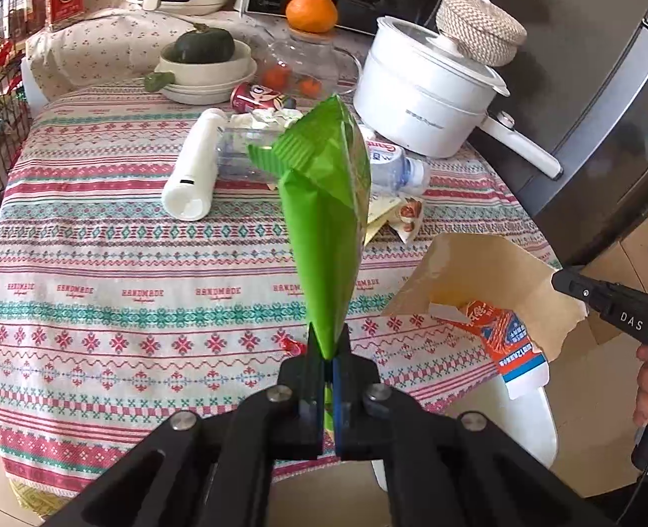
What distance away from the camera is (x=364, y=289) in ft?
1.015

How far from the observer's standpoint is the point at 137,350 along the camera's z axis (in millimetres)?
209

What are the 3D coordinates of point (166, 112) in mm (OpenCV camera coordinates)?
(-236, -223, 376)

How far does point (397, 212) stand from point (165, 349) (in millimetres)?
281

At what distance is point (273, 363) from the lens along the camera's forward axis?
24.2cm

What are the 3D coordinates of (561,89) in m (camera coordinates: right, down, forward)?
(0.502, -0.363, 0.421)

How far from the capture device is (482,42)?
35.0 centimetres

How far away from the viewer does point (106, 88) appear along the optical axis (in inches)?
14.43

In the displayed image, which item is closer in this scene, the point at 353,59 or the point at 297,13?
the point at 297,13

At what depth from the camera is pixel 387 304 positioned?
12.10 inches

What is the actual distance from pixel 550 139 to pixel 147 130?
74.3 cm

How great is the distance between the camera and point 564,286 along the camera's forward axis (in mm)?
204

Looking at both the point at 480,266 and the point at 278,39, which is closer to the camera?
the point at 480,266

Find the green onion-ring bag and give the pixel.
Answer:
[328, 211]

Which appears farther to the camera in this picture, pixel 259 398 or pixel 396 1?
pixel 396 1

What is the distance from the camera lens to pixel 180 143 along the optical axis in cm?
34.7

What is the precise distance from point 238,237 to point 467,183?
394mm

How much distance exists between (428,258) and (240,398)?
0.186 m
